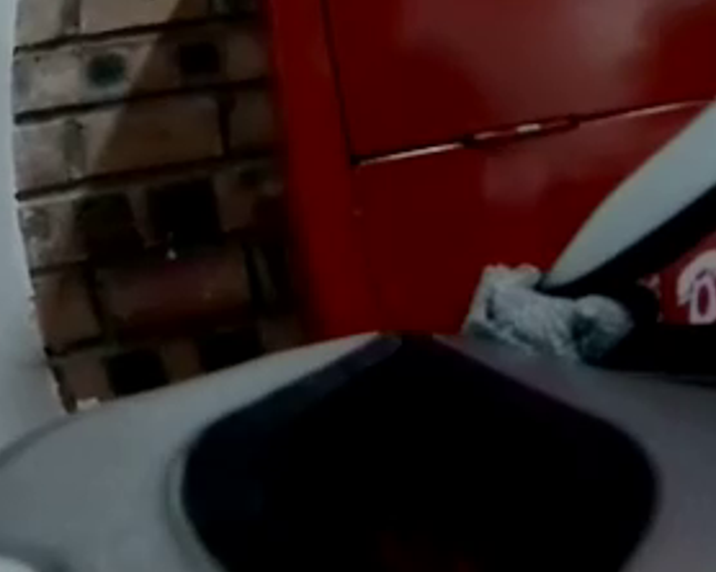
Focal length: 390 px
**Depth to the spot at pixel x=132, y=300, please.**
The camera is 28.6 cm from the spot at pixel x=132, y=300.

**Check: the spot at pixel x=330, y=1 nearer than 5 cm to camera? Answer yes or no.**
no

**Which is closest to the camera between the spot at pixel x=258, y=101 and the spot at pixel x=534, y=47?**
Closer: the spot at pixel x=534, y=47

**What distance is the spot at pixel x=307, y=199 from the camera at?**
10.8 cm.

